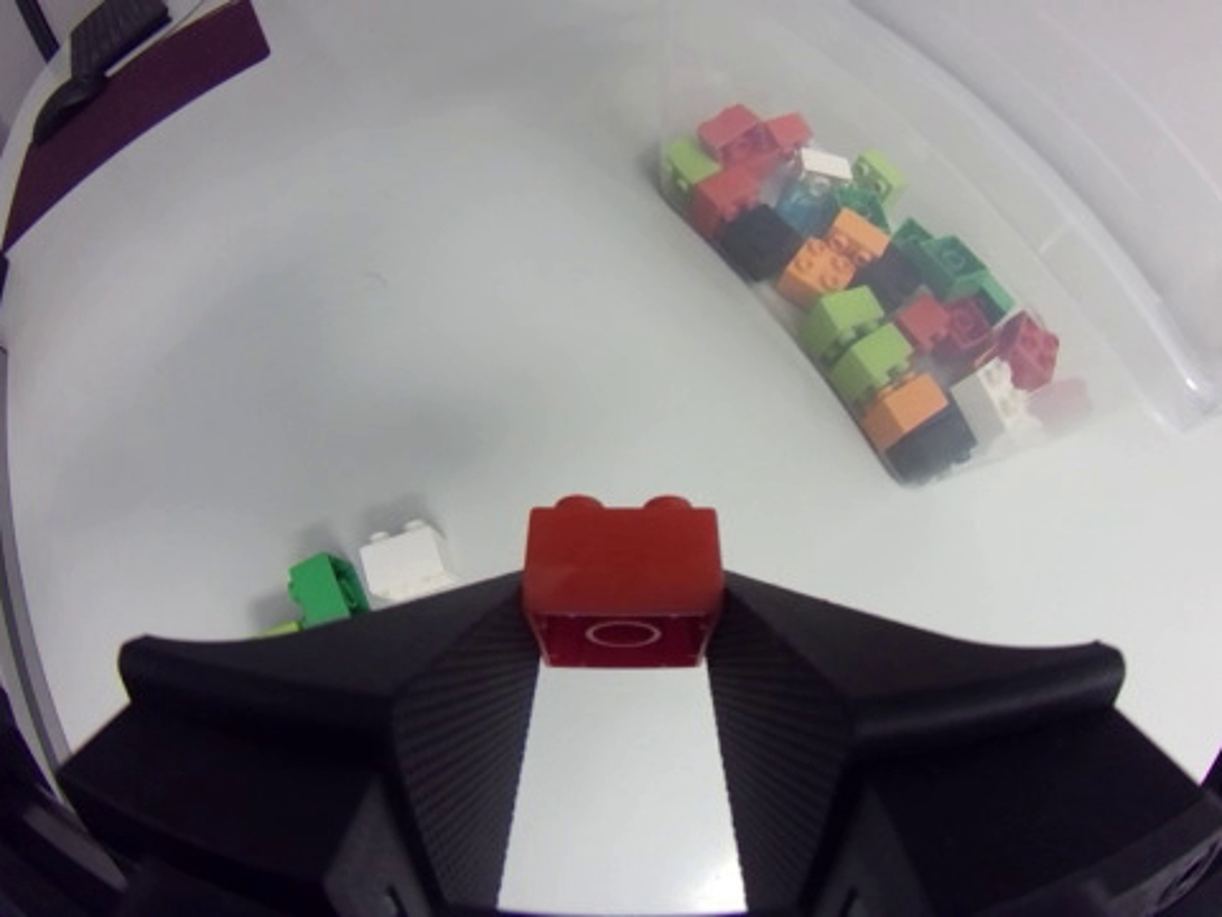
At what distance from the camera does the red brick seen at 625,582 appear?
That's 3.5 in.

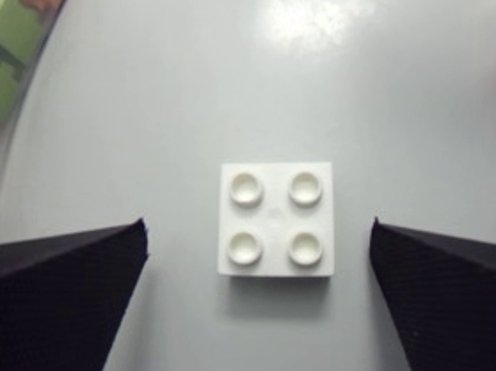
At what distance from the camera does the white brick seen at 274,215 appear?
That's 4.2 in.

